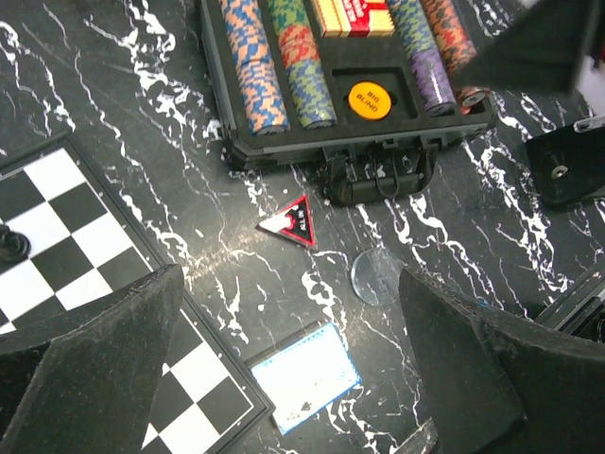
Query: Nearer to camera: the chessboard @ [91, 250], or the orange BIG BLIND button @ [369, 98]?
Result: chessboard
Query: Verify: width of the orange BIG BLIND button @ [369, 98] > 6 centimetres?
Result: no
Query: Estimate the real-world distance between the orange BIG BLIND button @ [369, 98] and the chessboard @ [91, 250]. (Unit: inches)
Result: 12.7
